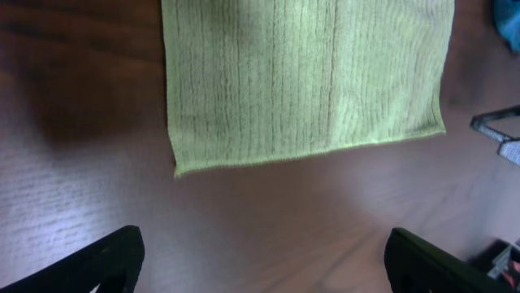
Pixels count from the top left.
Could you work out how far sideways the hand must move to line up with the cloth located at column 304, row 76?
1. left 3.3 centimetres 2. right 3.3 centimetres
2.
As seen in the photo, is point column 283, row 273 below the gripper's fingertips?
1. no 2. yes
2.
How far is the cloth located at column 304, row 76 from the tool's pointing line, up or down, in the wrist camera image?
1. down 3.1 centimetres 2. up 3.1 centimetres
2.
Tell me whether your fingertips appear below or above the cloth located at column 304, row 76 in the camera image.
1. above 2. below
2.
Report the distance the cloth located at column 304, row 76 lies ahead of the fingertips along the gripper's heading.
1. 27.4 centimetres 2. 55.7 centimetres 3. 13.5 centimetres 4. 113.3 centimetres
3.
